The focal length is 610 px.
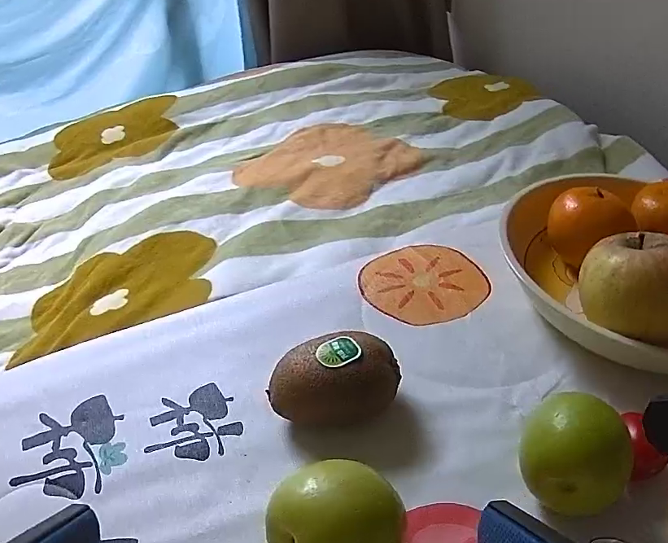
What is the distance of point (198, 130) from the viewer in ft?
3.558

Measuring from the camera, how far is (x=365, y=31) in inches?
60.29

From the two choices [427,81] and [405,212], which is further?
[427,81]

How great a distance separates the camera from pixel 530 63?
1.314m

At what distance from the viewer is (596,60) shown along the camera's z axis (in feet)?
3.690

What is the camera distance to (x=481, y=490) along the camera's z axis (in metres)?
0.260

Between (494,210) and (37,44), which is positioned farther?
(37,44)

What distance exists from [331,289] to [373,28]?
132.9 cm

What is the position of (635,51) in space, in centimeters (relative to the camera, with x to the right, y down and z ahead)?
(58.2, -44.4, 101.9)

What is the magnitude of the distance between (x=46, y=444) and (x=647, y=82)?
115.5cm

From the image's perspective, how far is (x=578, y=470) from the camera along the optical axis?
0.739 feet

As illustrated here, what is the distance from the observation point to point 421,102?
44.32 inches

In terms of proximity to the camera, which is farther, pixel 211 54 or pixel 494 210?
pixel 211 54

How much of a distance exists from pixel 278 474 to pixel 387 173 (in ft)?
2.231

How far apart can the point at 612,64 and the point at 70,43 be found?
4.109 ft

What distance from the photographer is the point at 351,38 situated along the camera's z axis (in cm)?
152.9

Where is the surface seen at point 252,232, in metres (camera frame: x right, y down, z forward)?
(-0.103, -0.050, 0.768)
